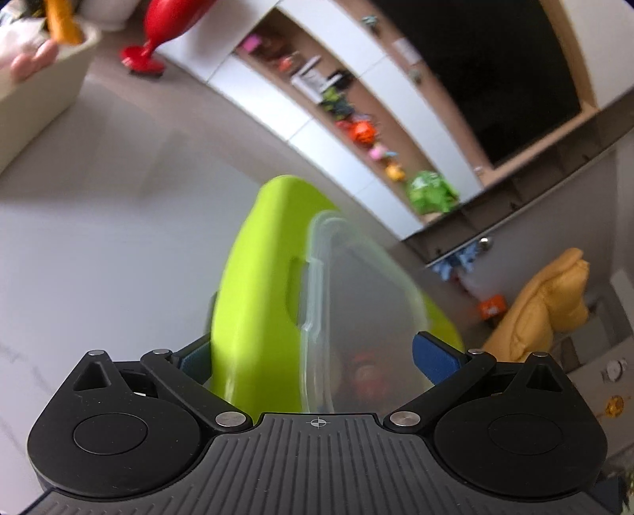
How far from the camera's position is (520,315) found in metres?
0.993

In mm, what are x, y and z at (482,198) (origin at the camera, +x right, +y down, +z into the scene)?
(1284, -495, 2016)

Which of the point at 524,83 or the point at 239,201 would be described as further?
the point at 524,83

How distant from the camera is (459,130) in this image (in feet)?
5.084

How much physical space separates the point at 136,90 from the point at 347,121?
1.171 meters

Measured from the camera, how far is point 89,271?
20.3cm

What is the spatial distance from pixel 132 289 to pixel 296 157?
1435 millimetres

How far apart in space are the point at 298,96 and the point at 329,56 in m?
0.356

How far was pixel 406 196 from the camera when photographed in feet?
6.242

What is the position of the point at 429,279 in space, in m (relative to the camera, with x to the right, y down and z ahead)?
(0.897, 0.132, 2.248)

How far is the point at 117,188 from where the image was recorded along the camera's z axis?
0.846ft

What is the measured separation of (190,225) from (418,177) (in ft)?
6.016

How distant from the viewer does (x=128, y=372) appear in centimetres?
7.9

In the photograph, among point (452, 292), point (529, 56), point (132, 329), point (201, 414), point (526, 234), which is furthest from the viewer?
point (452, 292)

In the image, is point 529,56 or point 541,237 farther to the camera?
point 541,237

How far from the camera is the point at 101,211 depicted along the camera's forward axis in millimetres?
233

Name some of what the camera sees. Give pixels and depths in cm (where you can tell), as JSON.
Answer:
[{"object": "clear clip-on lid", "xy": [357, 301]}, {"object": "lime-green box", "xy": [258, 285]}, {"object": "toy shelf", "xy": [357, 130], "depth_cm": 158.8}, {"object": "cream bin", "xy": [35, 90]}, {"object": "pale marble tabletop", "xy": [99, 245], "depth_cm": 21.9}, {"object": "yellow cushion", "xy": [543, 301], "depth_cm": 97.6}]

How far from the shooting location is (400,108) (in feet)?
4.554
